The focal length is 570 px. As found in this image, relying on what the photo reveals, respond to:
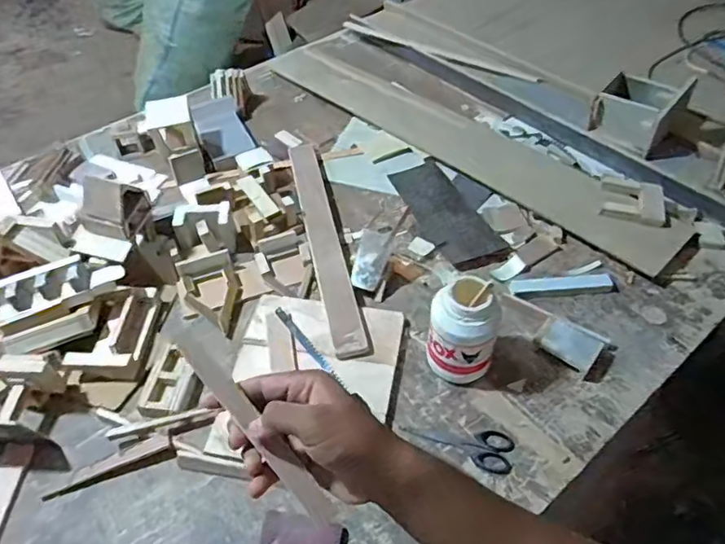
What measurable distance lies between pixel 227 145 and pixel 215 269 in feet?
1.184

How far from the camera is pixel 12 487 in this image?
76.1 cm

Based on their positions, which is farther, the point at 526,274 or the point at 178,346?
the point at 526,274

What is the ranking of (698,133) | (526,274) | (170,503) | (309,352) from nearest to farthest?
1. (170,503)
2. (309,352)
3. (526,274)
4. (698,133)

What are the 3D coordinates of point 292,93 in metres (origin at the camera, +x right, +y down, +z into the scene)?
(-0.173, -0.445, 1.408)

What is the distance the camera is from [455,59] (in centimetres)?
142.0

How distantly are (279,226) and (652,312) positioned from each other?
2.171ft

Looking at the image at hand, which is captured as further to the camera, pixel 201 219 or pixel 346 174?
pixel 346 174

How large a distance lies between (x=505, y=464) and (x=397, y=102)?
0.920 m

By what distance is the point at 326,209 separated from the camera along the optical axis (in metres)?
1.065

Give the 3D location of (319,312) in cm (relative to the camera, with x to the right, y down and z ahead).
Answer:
(-6.9, 6.5, 91.3)

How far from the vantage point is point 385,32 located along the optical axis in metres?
1.508

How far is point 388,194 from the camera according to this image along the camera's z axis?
1.130 meters

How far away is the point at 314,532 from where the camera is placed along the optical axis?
706 millimetres

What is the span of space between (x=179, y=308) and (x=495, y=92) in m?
0.882

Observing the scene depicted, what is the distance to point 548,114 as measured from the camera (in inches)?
49.41

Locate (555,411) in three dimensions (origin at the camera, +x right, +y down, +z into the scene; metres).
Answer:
(0.278, 0.201, 0.813)

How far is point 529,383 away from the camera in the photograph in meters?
0.847

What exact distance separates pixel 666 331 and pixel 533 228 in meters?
0.279

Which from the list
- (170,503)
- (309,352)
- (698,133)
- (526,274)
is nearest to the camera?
(170,503)

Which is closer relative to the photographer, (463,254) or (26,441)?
(26,441)

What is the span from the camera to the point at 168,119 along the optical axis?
1.142m

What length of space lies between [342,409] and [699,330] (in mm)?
737
